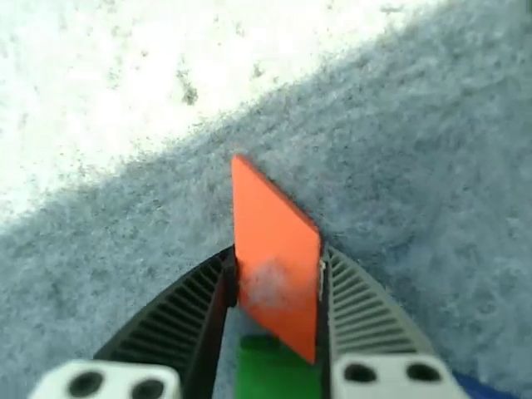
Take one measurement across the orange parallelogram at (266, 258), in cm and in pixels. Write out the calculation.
Actual size ≈ 2.5 cm
Edge pixels: (237, 260), (319, 257)
Size in pixels = sqrt((319 - 237)^2 + (260 - 257)^2) = 82 px
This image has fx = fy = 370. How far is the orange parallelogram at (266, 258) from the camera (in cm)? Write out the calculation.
Distance = focal length * actual size / size in pixels = 370 * 2.5 / 82 = 11.3 cm
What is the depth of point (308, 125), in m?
0.109
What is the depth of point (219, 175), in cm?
11.6
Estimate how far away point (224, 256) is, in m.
0.121
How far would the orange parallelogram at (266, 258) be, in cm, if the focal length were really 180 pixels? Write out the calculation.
Distance = focal length * actual size / size in pixels = 180 * 2.5 / 82 = 5.5 cm
